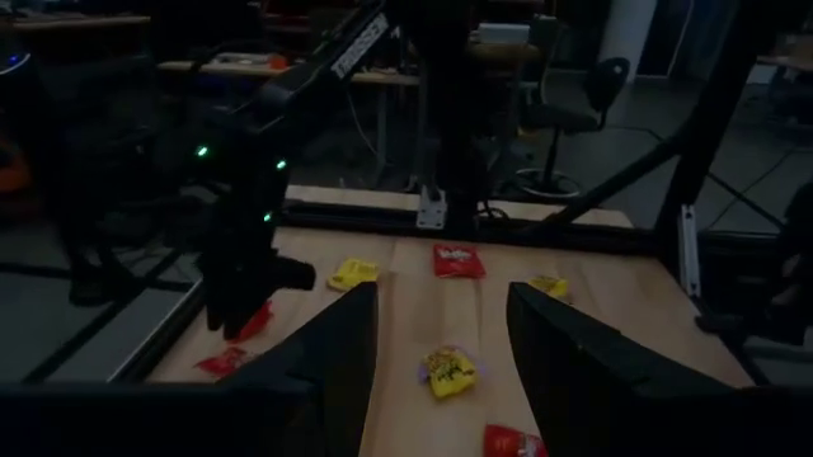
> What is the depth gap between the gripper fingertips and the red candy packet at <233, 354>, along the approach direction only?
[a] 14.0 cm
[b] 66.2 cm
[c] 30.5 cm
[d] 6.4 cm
c
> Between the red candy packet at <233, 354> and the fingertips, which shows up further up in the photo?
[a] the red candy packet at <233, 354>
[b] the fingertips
b
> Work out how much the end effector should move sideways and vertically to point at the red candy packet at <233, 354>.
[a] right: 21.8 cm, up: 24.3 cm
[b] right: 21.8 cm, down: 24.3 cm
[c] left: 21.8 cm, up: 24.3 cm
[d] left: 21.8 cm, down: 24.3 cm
d
